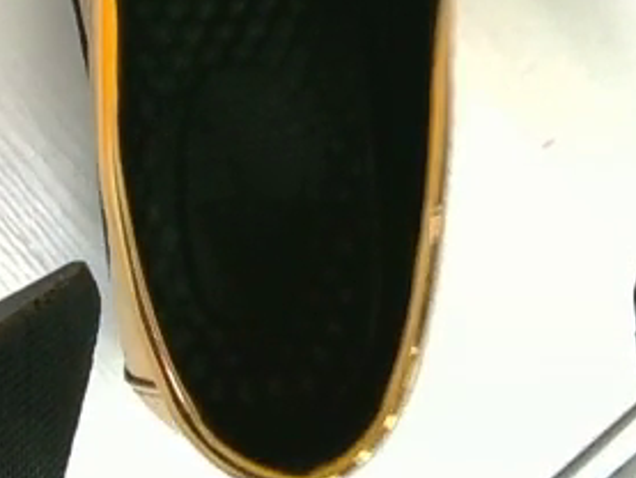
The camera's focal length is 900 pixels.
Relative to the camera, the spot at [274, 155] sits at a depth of 26 cm.
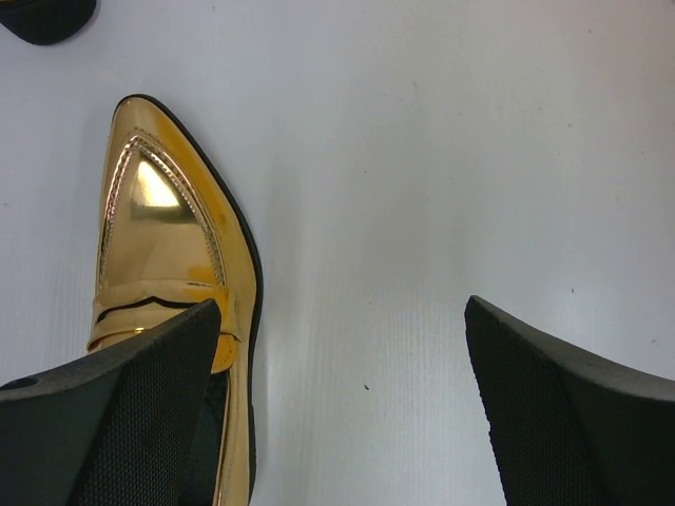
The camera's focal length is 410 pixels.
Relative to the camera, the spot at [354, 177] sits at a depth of 32 cm.
